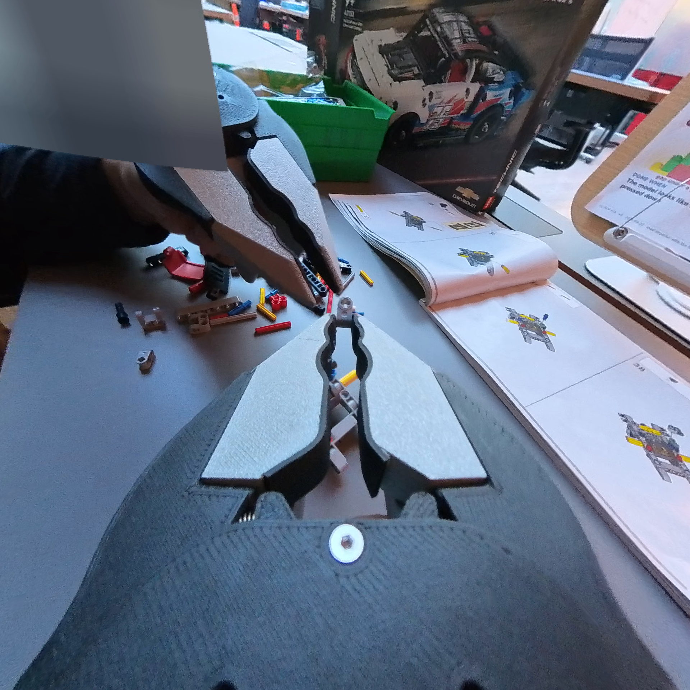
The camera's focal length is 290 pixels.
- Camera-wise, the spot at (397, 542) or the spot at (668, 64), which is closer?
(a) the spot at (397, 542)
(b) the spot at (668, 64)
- a
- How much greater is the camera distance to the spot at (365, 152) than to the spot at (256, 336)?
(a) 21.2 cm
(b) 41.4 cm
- a
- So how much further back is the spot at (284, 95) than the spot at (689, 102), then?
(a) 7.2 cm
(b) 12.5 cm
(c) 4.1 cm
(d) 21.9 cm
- d
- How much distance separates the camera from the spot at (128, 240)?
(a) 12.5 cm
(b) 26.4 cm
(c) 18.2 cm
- b
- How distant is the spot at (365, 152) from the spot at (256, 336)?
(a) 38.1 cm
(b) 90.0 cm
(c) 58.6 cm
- a
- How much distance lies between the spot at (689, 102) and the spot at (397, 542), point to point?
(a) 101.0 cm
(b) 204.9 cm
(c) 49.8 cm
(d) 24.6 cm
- c
